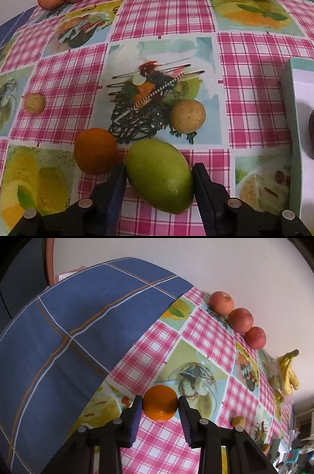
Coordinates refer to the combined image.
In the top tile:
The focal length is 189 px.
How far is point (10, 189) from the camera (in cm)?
15.3
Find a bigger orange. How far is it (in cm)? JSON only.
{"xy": [95, 150], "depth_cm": 12.6}
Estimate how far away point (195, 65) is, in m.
0.17
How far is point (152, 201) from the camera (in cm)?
10.1
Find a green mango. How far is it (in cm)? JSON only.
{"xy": [159, 178], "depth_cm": 9.8}
